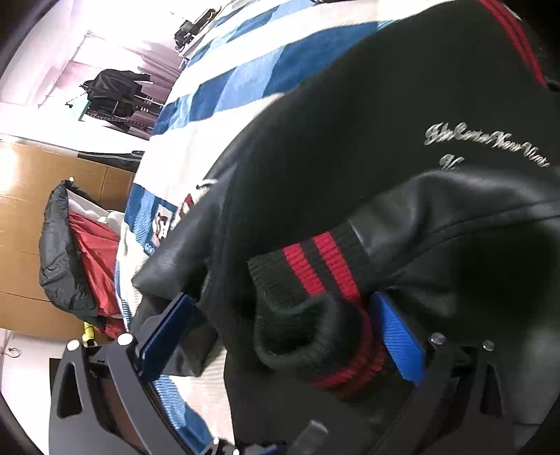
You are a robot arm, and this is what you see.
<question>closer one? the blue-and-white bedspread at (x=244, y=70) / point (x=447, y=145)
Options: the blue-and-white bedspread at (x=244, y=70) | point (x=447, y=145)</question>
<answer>point (x=447, y=145)</answer>
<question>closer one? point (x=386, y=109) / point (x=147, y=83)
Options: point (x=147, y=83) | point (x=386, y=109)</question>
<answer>point (x=386, y=109)</answer>
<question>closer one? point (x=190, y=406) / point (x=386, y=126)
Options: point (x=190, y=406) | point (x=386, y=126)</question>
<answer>point (x=386, y=126)</answer>
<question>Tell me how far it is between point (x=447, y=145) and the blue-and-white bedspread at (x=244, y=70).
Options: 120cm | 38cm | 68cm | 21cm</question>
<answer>38cm</answer>
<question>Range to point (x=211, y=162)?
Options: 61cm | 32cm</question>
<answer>32cm</answer>
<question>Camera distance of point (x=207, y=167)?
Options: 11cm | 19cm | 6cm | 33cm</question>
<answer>33cm</answer>
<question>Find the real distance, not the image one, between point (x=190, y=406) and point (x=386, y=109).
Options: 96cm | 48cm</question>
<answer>48cm</answer>
